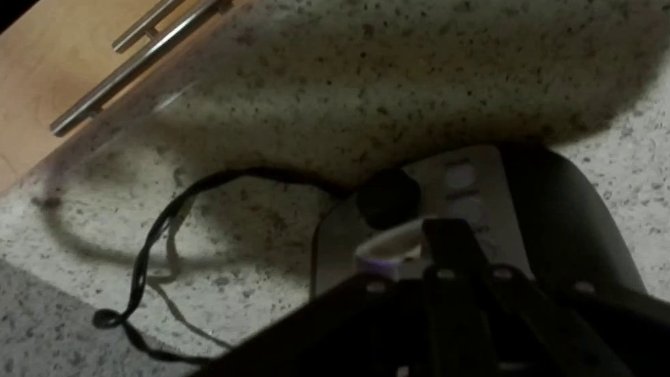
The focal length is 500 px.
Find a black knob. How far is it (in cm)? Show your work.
Position in the image: (389, 198)
Endpoints: (359, 211), (419, 185)
Size in the image = √((419 − 359)² + (211 − 185)²) = 65 px
True size ≈ 2.9 cm
Depth = focal length × true size / size in the image = 500 × 2.9 / 65 = 22.3 cm
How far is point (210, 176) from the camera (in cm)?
26.2
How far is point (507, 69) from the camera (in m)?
0.225
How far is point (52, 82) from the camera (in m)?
0.431
